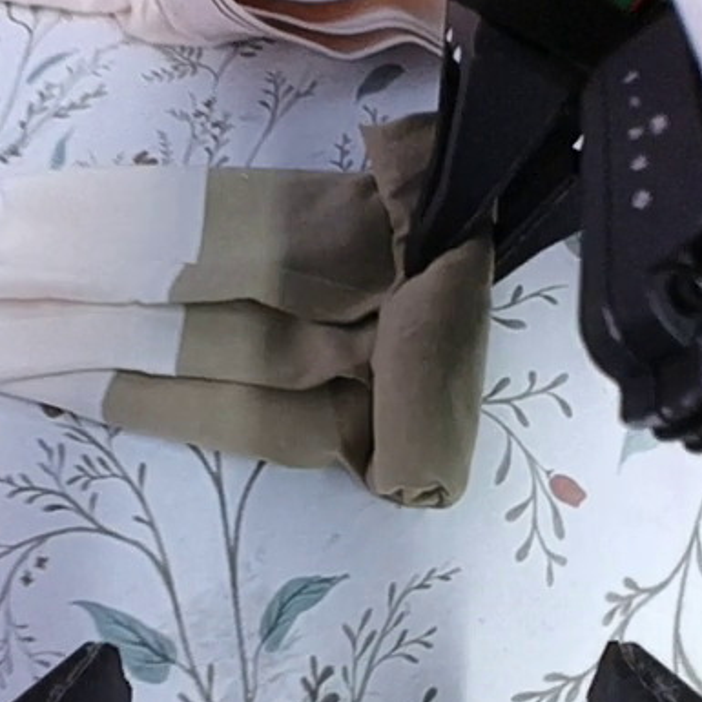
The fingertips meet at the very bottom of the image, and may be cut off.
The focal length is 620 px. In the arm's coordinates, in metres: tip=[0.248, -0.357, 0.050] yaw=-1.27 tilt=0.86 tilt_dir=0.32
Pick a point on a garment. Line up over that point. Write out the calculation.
Garment: at (374, 394)
Spot straight below the gripper: (366, 665)
Offset right in the picture ≈ 0.003 m
Offset up in the picture ≈ 0.063 m
Picture right, in the arm's axes = (cos(yaw), sin(yaw)) = (cos(-1.27), sin(-1.27)) = (0.296, -0.955)
Picture up, in the arm's axes = (-sin(yaw), cos(yaw)) = (0.955, 0.296)
Move = offset right · picture right + offset up · picture up = 0.003 · (0.296, -0.955) + 0.063 · (0.955, 0.296) = (0.061, 0.016) m
Goal = tip + move = (0.248, -0.357) + (0.061, 0.016) = (0.309, -0.341) m
Length of the move = √(0.061² + 0.016²) = 0.063 m
Lined up already (within 0.02 m)? 0.063 ≥ 0.02, so no
